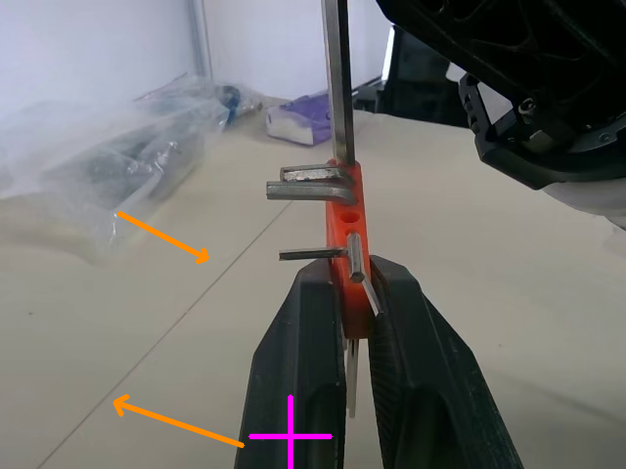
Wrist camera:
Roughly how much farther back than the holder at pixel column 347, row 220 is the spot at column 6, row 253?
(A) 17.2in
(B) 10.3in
B
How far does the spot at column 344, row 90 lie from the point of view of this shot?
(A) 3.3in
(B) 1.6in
A
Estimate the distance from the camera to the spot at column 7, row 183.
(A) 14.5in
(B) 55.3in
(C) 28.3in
A
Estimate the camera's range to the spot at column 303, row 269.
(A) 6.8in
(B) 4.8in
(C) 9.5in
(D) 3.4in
D
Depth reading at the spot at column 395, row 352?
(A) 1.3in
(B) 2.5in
B
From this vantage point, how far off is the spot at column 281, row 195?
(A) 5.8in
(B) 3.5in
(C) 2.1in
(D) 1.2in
B
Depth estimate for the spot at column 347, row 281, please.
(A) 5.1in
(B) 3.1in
B
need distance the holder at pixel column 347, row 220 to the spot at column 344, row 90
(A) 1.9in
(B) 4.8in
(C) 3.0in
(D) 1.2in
D
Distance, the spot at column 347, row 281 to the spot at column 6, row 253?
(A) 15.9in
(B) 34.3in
A
